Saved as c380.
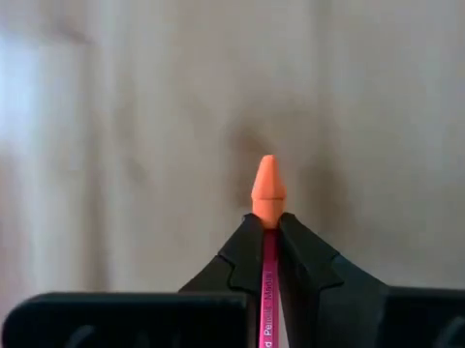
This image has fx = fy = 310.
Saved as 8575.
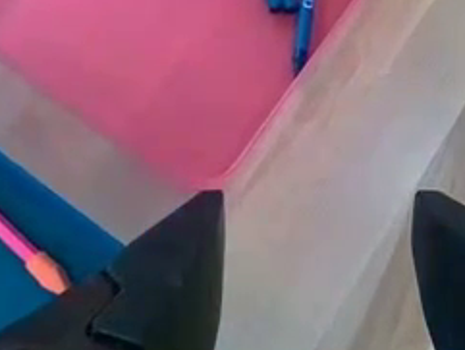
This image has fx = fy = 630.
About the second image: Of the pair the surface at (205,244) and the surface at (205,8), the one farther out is the surface at (205,8).
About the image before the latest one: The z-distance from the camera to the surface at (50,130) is 14 centimetres.
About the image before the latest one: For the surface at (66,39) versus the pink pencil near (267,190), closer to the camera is the pink pencil near (267,190).
